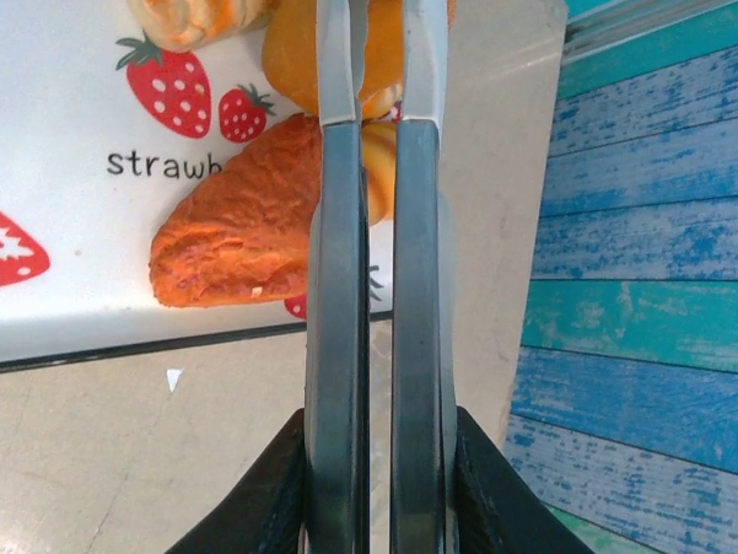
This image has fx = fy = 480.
<question>Estimate the camera's range to the spot at pixel column 290, row 391.</question>
<answer>34 cm</answer>
<question>What is the distance between the camera and the spot at pixel column 474, row 141?</question>
<answer>45 cm</answer>
<question>For the spot at pixel column 685, row 356 and the spot at pixel column 388, row 188, which is farther from the camera?</question>
<answer>The spot at pixel column 685, row 356</answer>
<question>I want to know how far the spot at pixel column 388, row 188 is from the spot at pixel column 685, row 356.</question>
<answer>33 cm</answer>
<question>From this vantage point, how far off is the spot at pixel column 594, row 216?</question>
<answer>54 cm</answer>
<question>Between the spot at pixel column 127, row 234 and the spot at pixel column 475, row 15, which is nearer the lens?</question>
<answer>The spot at pixel column 127, row 234</answer>
<question>How long would a straight line from the spot at pixel column 475, row 15 to the spot at pixel column 474, row 141 be?</question>
<answer>12 cm</answer>
